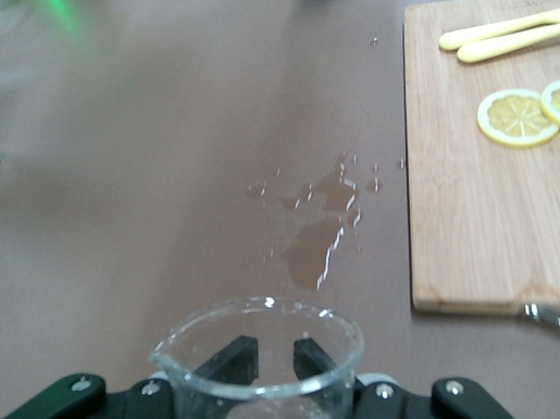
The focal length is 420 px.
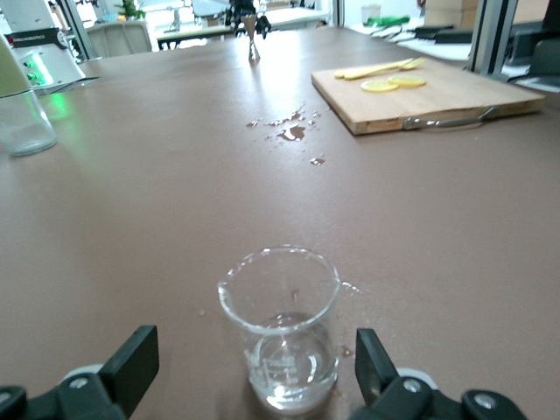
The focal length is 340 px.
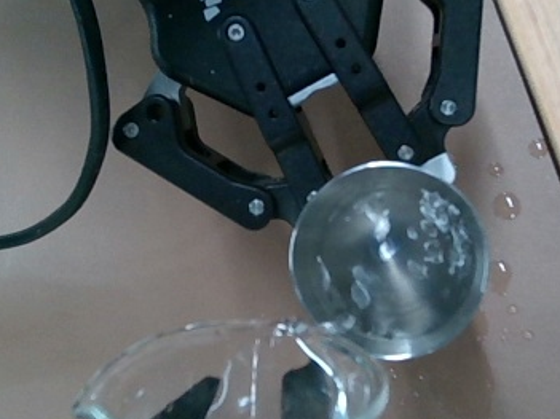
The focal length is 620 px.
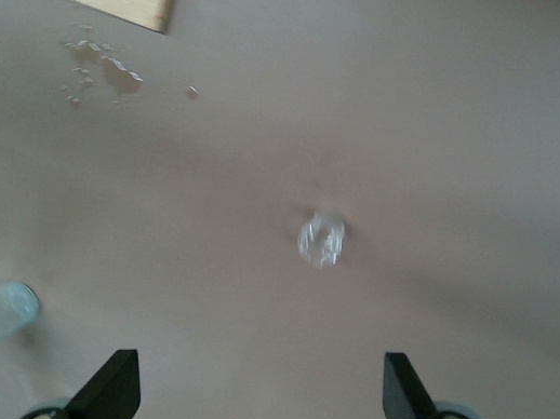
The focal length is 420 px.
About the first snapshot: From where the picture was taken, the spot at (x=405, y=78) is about 39 centimetres away.
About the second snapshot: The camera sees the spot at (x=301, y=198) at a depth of 31 centimetres.
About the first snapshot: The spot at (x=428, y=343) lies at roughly 25 centimetres from the camera.
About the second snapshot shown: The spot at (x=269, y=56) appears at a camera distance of 104 centimetres.
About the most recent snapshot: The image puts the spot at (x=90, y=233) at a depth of 62 centimetres.
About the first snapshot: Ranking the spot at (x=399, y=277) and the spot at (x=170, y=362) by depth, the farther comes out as the spot at (x=399, y=277).
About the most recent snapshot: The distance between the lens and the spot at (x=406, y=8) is 43 centimetres.
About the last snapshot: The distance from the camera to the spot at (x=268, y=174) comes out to 52 centimetres.
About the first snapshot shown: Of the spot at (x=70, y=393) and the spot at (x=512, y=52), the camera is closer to the spot at (x=70, y=393).
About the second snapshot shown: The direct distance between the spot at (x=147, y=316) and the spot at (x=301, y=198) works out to 16 centimetres.
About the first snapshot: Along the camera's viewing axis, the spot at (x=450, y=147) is 30 centimetres out.
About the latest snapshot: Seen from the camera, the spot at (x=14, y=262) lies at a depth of 67 centimetres.
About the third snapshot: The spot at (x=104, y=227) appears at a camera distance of 37 centimetres.
